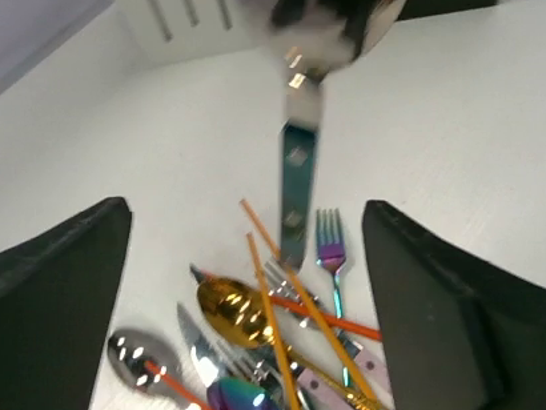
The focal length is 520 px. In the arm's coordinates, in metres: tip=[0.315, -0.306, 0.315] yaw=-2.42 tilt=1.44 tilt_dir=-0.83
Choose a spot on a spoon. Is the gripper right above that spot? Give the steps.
Spoon: pixel (233, 308)
Going straight down, the gripper lands at: (298, 370)
Error right in the picture ≈ -0.044 m
Error up in the picture ≈ 0.038 m
Picture right, in the arm's axes = (cos(yaw), sin(yaw)) = (cos(-2.42), sin(-2.42)) = (-0.751, -0.661)
Picture up, in the arm's axes = (-sin(yaw), cos(yaw)) = (0.661, -0.751)
Move = error right × picture right + error up × picture up = -0.044 × (-0.751, -0.661) + 0.038 × (0.661, -0.751) = (0.058, 0.001) m
New position = tip + move = (0.315, -0.306) + (0.058, 0.001) = (0.373, -0.305) m
Length of the move = √(0.058² + 0.001²) = 0.058 m
Lined up (within 0.02 m)? 0.058 ≥ 0.02, so no
